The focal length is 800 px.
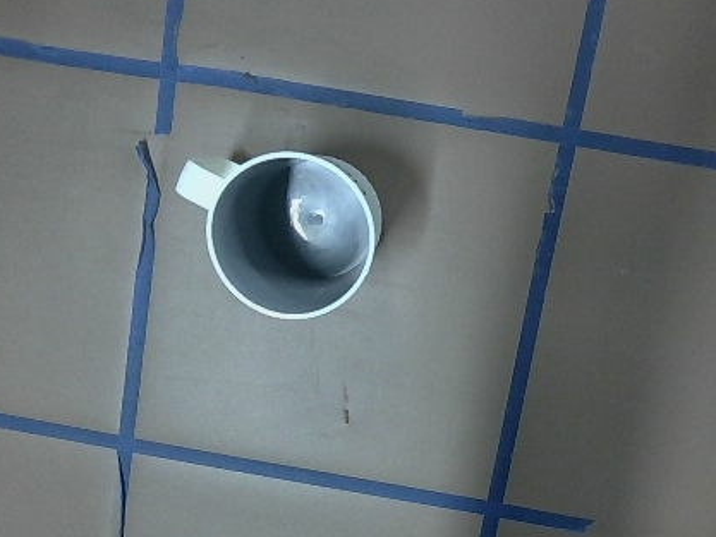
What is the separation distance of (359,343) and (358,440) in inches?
2.48

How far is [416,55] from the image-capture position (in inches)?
18.31

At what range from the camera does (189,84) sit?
1.579 ft

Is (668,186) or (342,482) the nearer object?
(668,186)

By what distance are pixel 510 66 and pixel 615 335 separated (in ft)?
0.570

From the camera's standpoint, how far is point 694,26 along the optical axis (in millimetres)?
447

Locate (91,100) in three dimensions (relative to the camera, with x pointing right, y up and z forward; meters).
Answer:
(-0.160, 0.101, 0.488)

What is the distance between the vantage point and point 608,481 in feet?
1.619

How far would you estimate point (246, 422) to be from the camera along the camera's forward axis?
51.1cm

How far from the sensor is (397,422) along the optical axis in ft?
1.644

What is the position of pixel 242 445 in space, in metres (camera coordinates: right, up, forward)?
(-0.074, -0.114, 0.513)

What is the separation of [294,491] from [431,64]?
281mm

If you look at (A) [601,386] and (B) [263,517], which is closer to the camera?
(A) [601,386]

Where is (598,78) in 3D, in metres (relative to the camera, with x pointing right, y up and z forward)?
(0.139, 0.110, 0.457)

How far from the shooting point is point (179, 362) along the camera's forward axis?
20.05 inches

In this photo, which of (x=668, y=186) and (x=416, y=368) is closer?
(x=668, y=186)

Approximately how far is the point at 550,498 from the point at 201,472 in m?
0.224

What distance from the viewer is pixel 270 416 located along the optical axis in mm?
509

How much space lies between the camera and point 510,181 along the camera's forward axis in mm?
471

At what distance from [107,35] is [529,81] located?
0.251 meters

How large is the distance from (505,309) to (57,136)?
0.292 metres
